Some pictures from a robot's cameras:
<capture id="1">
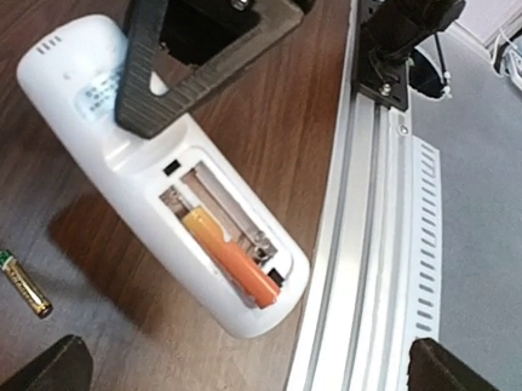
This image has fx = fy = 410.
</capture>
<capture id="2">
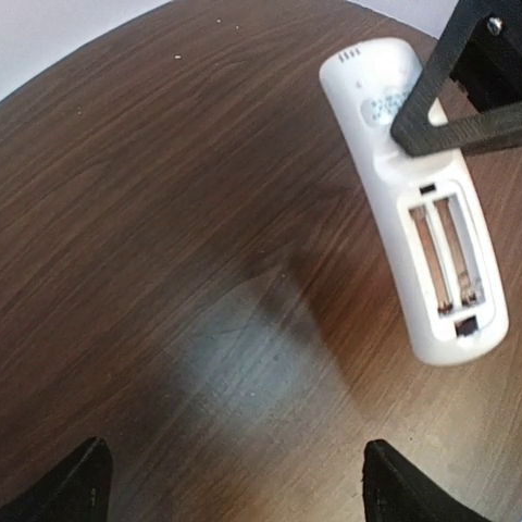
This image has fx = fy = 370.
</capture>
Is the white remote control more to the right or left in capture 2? Right
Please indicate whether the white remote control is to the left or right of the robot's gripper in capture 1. Left
